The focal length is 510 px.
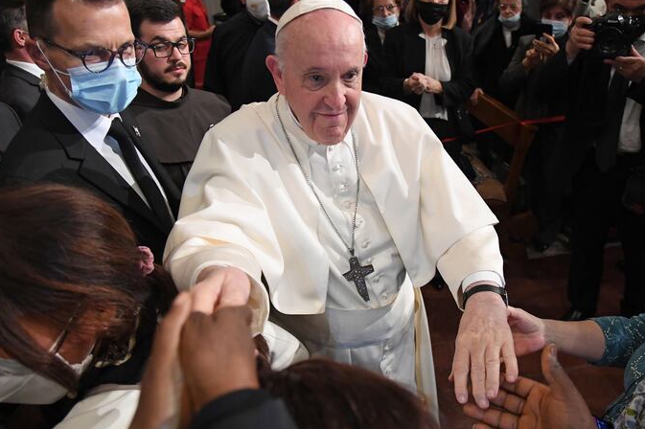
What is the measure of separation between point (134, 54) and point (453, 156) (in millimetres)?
2681

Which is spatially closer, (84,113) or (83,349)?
(83,349)

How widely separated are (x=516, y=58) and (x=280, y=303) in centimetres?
356

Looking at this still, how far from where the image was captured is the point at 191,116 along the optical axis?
272 centimetres

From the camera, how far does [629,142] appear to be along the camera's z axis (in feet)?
9.86

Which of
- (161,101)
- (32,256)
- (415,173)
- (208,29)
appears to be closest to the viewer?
(32,256)

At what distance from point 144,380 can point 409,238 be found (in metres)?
1.29

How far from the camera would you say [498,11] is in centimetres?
484

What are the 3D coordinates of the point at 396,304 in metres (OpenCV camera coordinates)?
(0.30, 0.36, 2.05)

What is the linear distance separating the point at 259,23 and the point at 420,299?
276cm

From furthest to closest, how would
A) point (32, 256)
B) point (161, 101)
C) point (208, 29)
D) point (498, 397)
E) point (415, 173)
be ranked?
point (208, 29), point (161, 101), point (415, 173), point (498, 397), point (32, 256)

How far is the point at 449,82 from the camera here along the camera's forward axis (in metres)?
3.90

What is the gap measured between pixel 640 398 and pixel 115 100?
209cm

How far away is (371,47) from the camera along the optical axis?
4.21 meters

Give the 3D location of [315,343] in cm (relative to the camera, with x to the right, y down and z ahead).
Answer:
(-3, 52, 208)

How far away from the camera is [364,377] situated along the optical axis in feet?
2.70

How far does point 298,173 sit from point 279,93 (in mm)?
330

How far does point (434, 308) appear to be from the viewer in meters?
3.96

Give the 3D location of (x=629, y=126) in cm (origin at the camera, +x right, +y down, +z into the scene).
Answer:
(183, -52, 298)

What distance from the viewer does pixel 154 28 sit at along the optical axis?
2.70 m

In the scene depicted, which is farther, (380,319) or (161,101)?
(161,101)

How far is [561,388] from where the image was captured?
1.40 m

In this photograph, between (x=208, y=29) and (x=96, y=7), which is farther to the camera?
(x=208, y=29)
